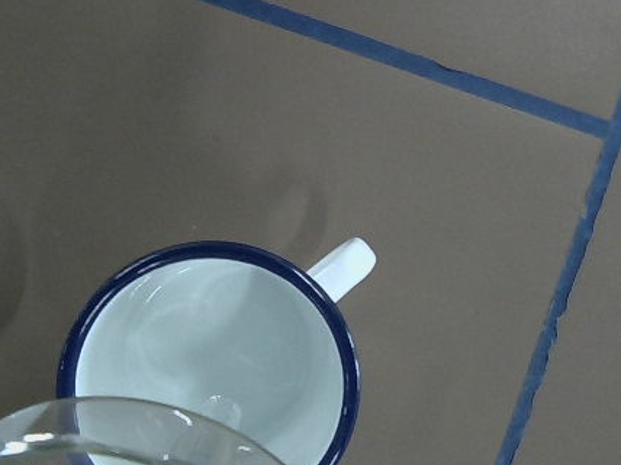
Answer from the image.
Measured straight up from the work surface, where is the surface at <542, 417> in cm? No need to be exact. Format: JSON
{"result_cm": 0}
